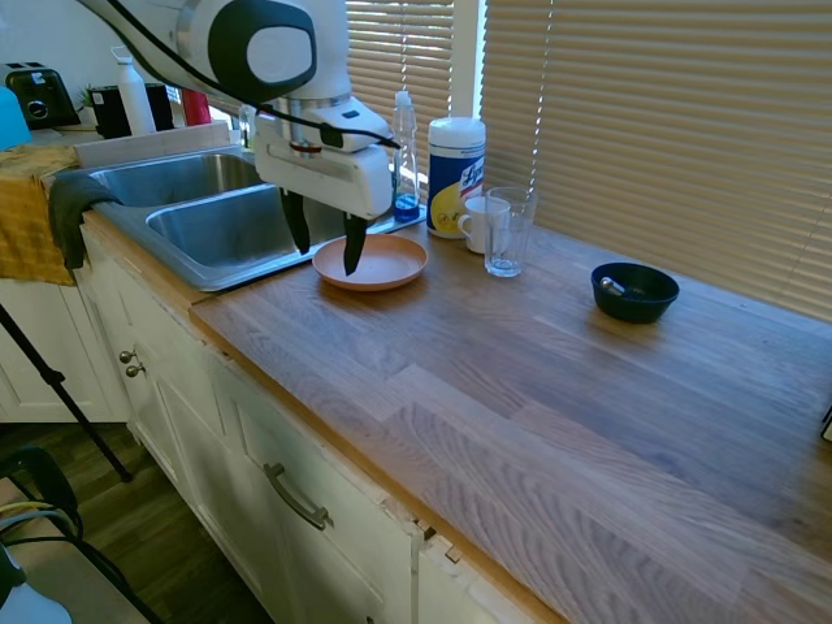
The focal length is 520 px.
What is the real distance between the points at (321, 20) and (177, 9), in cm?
12.7
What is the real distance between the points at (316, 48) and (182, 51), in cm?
11.8
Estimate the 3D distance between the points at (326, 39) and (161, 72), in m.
0.16
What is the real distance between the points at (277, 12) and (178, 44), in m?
0.09
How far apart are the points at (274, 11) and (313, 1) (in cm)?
5.7
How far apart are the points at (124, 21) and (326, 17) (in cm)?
18.3
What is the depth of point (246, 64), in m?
0.44
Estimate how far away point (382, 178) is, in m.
0.57
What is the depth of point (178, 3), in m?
0.45
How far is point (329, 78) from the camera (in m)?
0.53
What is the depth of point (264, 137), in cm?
62.6
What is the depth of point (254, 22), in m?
0.43
